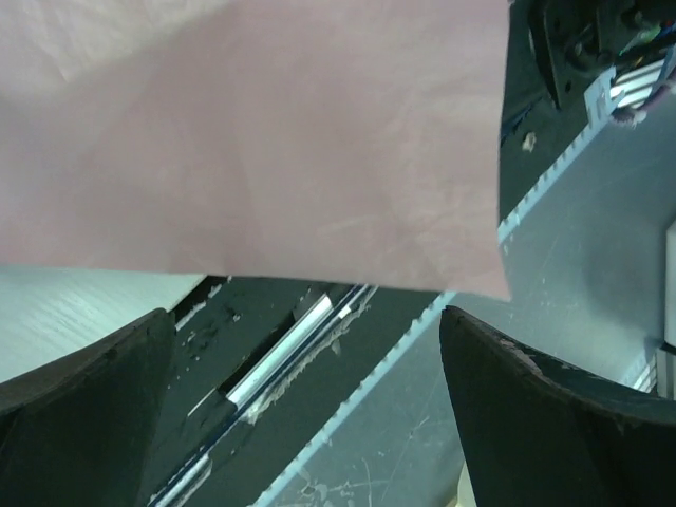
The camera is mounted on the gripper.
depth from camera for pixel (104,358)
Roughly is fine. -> about 4 in
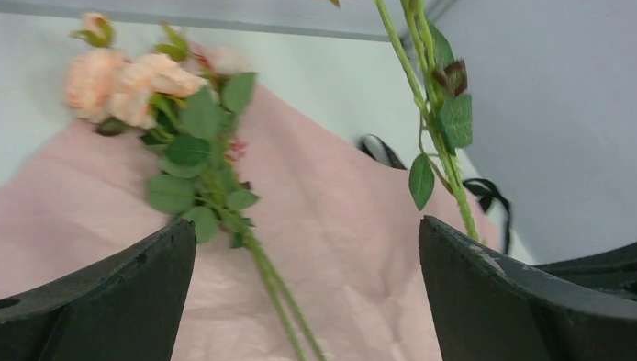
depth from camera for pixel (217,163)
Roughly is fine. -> about 15 in
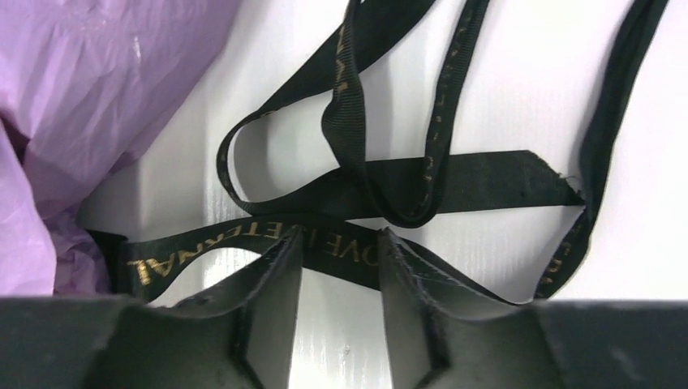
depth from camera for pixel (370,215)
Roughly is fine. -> about 6 in
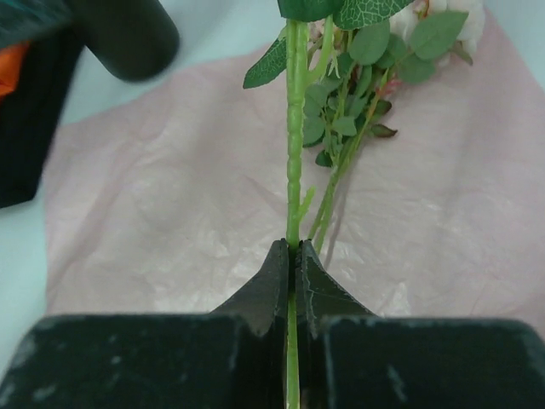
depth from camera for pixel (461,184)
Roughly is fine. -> about 13 in
